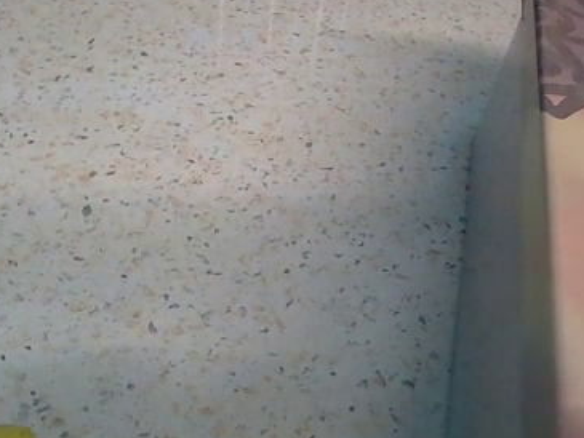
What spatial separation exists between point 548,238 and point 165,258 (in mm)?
135

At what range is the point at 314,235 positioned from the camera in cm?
23.5

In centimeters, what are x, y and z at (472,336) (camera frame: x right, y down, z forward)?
(5.3, 3.4, 17.9)

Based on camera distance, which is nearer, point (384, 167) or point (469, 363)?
point (469, 363)

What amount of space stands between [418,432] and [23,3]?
0.283 meters

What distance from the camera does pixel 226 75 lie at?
0.987 feet

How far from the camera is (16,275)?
0.689 feet

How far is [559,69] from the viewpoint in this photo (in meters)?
0.173

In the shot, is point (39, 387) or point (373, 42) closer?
point (39, 387)

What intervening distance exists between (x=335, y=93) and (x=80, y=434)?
19.2cm

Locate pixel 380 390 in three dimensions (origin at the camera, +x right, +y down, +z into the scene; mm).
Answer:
(28, 54, 192)

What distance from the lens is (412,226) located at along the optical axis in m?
0.244

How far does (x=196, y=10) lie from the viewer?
1.117 ft

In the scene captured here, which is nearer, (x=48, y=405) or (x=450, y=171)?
(x=48, y=405)

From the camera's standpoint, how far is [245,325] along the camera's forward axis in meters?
0.205

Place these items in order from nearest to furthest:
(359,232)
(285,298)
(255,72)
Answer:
1. (285,298)
2. (359,232)
3. (255,72)

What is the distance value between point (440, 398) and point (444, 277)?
1.98 inches

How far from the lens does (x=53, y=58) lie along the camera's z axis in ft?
0.971

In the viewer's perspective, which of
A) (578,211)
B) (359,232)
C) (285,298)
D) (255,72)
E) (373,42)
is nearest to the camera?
(578,211)

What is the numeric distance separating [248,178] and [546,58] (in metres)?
0.123

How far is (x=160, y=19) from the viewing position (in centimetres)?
33.0

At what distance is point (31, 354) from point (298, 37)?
0.213 metres

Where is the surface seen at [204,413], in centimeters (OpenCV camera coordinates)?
(-2.5, 5.7, 18.2)
